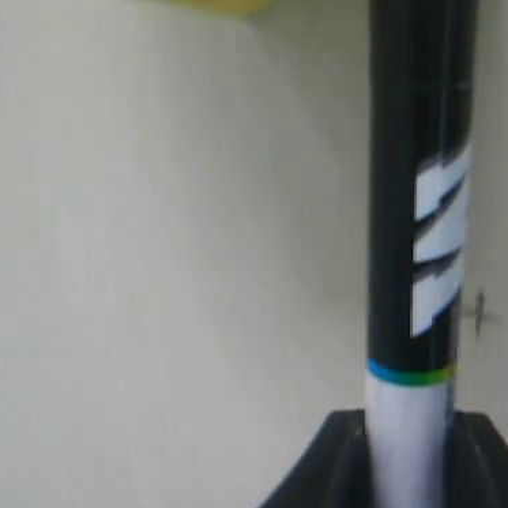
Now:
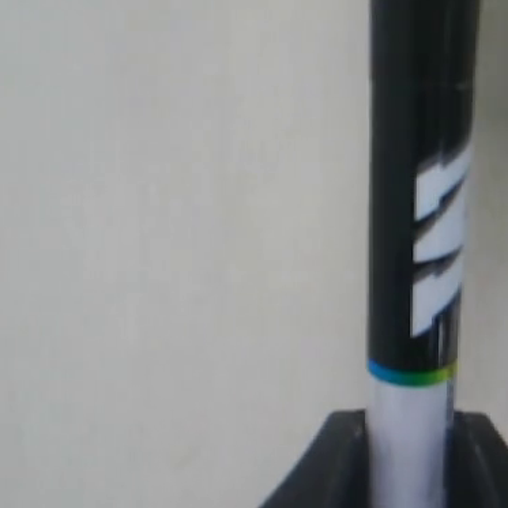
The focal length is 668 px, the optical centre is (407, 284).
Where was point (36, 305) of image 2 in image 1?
out of view
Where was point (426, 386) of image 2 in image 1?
moved
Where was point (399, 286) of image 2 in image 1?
moved
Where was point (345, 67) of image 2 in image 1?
out of view
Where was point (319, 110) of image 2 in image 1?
out of view
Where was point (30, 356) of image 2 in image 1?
out of view
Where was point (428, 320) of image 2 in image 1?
moved
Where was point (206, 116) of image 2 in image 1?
out of view
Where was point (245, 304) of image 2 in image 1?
[21, 57]
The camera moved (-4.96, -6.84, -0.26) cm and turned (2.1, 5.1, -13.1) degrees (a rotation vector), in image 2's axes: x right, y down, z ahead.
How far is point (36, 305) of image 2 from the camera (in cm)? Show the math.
In image 1: out of view, so can't triangulate
Depth ≈ 15.2 cm
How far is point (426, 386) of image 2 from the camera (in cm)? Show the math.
In image 1: it moved, so can't triangulate
Depth ≈ 9.6 cm
